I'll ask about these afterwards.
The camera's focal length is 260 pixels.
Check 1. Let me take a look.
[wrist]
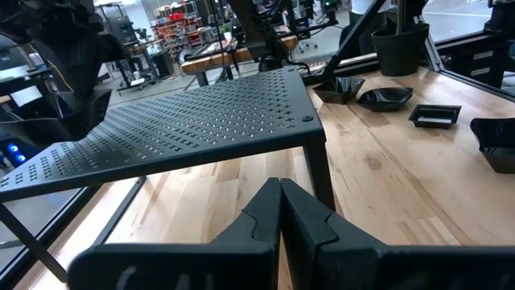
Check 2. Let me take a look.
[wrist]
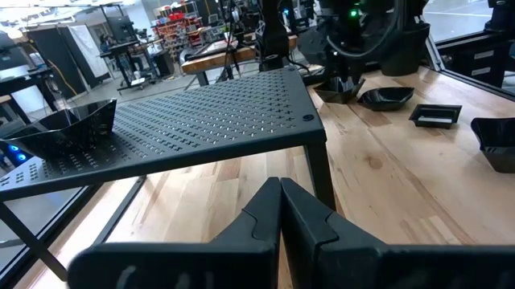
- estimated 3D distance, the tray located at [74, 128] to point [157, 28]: 3.901 meters.
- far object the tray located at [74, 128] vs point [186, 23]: Point [186, 23].
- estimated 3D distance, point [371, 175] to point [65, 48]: 4.423 meters.
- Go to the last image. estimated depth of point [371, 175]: 0.338 meters.
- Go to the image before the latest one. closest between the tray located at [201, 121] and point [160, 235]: The tray located at [201, 121].
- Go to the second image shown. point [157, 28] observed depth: 3.578 meters.
